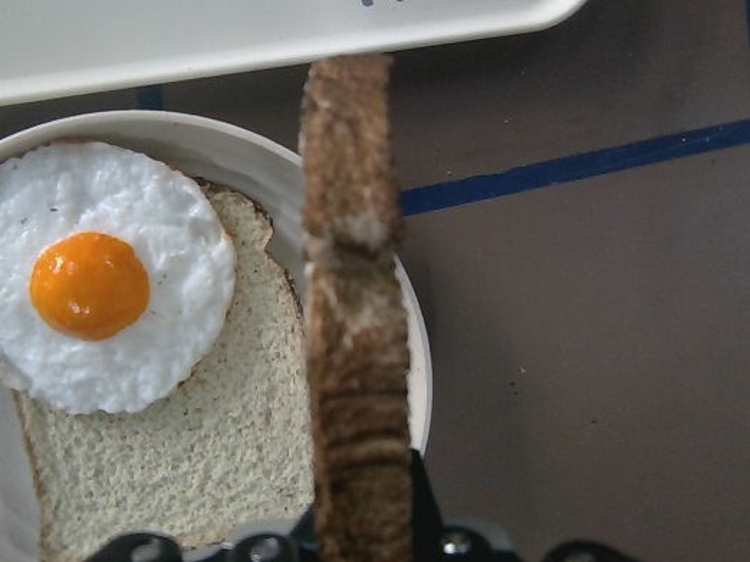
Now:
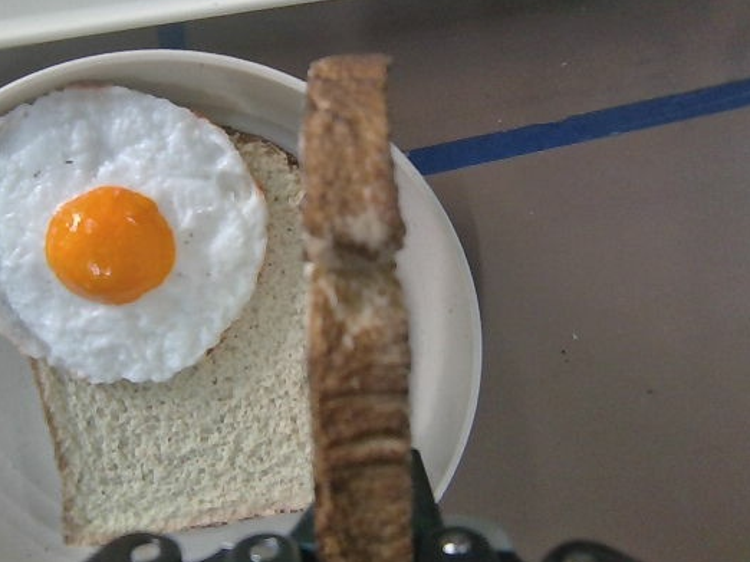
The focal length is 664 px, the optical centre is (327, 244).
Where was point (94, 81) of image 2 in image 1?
[78, 137]
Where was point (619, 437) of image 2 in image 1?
[568, 465]
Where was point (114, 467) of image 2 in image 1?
[89, 495]
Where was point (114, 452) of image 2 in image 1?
[90, 479]
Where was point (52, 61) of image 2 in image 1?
[41, 119]
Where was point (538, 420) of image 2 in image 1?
[490, 449]
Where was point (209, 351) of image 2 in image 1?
[180, 384]
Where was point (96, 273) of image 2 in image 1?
[77, 311]
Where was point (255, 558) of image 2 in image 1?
on the gripper
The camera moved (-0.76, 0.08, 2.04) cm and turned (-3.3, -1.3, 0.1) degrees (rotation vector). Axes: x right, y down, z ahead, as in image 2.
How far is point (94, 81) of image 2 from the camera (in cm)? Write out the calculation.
Same point in image 1: (78, 137)
Lens distortion: small
With the camera's turn undone = (78, 137) rotated by (3.3, 1.3, -0.1) degrees = (92, 99)
Parallax in y = 99 - 81 = 18 px
Pixels from centre = 99 - 244 = -145 px
Depth = (focal length * move down - pixels from centre * move ahead) / parallax = (664 * 0.08 - (-145) * 2.04) / 18 = (53.12 - (-295.8)) / 18 = 348.92 / 18 = 19.4 cm
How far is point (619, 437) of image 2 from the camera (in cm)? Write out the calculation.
Same point in image 1: (568, 465)
Lens distortion: small
With the camera's turn undone = (568, 465) rotated by (3.3, 1.3, -0.1) degrees = (581, 425)
Parallax in x = 581 - 619 = -38 px
Pixels from centre = 581 - 327 = 254 px
Depth = (focal length * move right - pixels from centre * move ahead) / parallax = (664 * (-0.76) - 254 * 2.04) / (-38) = (-504.64 - 518.16) / (-38) = -1022.8 / (-38) = 26.9 cm
